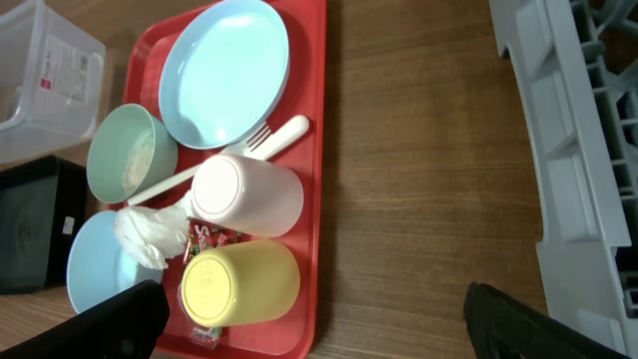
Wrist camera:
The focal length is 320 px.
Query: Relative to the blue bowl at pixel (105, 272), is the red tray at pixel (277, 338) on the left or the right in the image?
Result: right
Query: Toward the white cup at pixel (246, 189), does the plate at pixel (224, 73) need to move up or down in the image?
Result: down
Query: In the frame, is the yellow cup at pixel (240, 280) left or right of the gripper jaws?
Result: left
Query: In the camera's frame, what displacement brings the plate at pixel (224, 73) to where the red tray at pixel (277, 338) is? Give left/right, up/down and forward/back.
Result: right: 7.4 cm, down: 27.6 cm, back: 9.1 cm
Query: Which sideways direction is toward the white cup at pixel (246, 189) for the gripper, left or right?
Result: left
